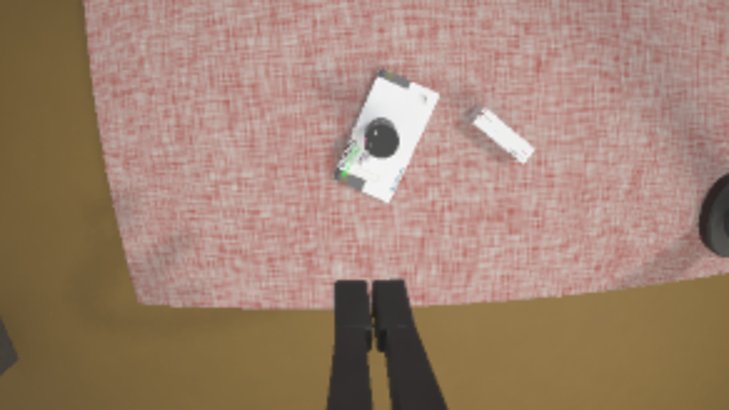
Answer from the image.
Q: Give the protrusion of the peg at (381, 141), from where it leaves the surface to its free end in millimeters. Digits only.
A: 36
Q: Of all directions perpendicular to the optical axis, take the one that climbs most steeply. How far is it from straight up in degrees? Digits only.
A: 71
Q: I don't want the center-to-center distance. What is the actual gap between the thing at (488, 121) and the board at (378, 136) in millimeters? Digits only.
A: 31
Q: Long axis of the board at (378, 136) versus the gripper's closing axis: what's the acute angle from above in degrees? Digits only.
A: 67
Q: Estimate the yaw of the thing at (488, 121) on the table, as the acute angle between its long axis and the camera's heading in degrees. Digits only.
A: 58
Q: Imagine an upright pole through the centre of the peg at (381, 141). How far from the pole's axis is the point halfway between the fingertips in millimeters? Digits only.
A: 6
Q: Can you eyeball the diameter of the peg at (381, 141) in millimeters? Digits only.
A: 25
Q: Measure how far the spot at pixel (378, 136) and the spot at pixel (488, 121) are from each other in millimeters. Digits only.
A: 90
